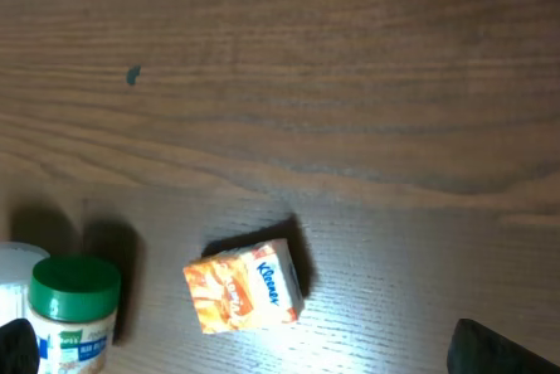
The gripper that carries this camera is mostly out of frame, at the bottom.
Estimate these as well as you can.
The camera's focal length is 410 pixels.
The distance from the fingertips to the green-lidded jar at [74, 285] is two hundred thirty-five millimetres.
